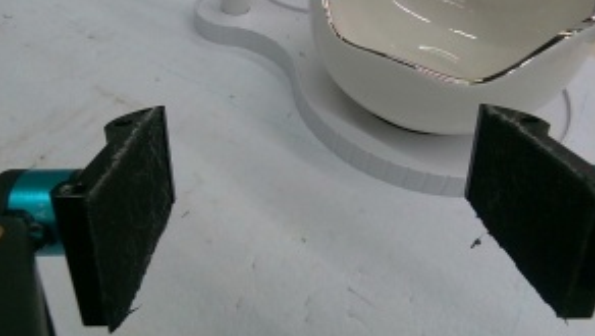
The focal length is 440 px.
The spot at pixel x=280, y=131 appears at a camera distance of 25.3cm.
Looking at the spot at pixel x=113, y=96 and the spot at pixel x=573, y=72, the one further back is the spot at pixel x=113, y=96.
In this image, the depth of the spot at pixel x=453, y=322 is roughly 18.6cm.
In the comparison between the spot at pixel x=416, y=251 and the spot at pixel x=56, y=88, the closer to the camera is the spot at pixel x=416, y=251.
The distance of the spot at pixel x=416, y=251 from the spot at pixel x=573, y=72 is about 10.5cm.
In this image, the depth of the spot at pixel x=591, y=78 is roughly 30.7cm.
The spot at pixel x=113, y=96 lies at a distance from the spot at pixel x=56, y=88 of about 3.7cm.
